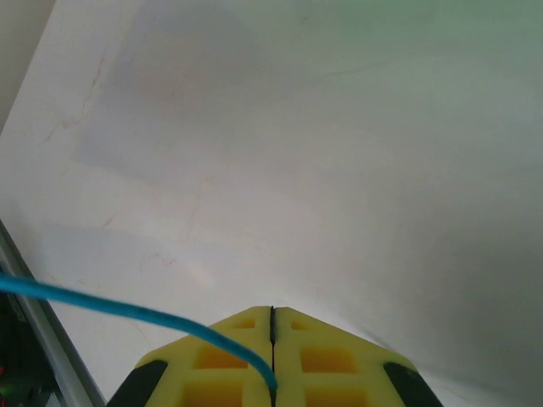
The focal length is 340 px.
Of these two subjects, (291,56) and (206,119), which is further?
(206,119)

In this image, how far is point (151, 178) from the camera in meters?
0.25

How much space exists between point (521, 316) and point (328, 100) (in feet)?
0.41

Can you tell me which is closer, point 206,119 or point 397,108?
point 397,108

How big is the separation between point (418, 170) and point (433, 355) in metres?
0.07

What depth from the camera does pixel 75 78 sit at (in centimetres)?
36.1

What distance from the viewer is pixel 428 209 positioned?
0.462 ft

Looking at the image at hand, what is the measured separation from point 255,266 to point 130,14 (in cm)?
28.6

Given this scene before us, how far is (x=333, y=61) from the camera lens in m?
0.18

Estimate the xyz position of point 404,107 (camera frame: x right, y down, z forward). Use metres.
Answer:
(0.061, -0.044, 0.155)

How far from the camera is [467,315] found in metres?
0.13

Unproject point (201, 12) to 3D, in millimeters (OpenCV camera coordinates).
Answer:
(-54, -147, 258)

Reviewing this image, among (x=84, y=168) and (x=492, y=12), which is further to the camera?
(x=84, y=168)

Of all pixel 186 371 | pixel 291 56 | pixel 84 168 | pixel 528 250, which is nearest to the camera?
pixel 186 371

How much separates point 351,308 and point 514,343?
0.194 ft

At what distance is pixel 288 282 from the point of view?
0.17 m

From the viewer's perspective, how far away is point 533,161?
0.12m

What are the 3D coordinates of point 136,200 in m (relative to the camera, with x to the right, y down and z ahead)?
(-0.102, -0.002, 0.254)

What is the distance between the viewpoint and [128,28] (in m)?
0.32

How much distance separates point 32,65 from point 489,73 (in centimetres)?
52.3

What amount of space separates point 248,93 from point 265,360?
0.586ft

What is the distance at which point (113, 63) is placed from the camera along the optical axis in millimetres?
318

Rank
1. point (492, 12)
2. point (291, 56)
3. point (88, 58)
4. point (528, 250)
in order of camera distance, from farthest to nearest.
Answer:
point (88, 58) > point (291, 56) > point (492, 12) > point (528, 250)
